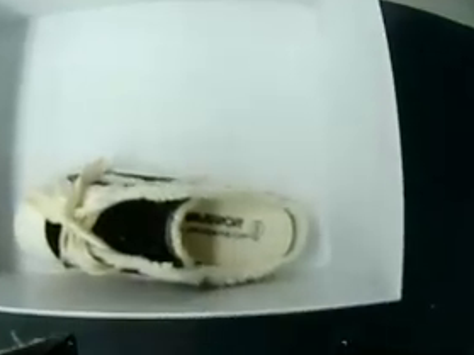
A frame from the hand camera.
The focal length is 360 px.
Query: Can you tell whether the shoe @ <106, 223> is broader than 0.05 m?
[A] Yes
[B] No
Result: [A]
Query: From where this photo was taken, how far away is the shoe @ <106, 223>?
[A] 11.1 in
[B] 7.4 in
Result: [A]
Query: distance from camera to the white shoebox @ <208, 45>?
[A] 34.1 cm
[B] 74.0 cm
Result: [A]
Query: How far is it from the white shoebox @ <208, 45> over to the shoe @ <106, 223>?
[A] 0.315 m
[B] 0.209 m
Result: [B]
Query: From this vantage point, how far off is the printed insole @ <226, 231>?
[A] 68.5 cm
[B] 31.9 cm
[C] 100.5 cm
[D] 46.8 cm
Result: [B]
